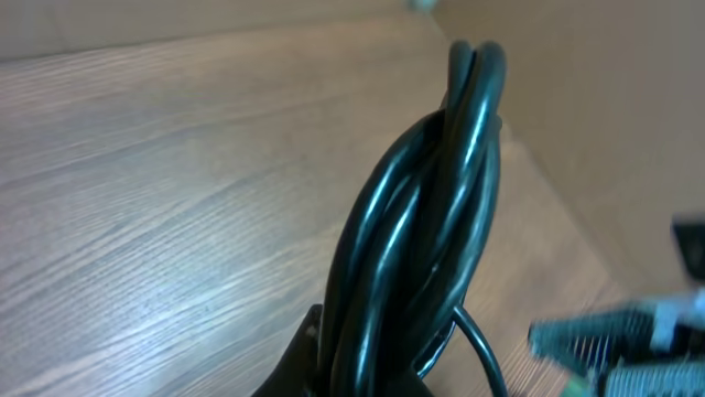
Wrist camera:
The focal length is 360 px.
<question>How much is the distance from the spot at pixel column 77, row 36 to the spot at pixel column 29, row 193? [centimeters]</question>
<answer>About 22.1 cm</answer>
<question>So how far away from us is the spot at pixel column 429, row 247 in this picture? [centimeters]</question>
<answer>About 7.2 cm</answer>
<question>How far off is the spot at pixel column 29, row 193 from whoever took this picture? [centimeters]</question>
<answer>About 40.3 cm</answer>
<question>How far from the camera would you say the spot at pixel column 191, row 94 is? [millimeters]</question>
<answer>About 532 mm</answer>
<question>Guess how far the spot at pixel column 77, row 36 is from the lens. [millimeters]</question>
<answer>About 472 mm</answer>
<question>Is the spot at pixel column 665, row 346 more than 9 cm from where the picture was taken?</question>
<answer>Yes</answer>
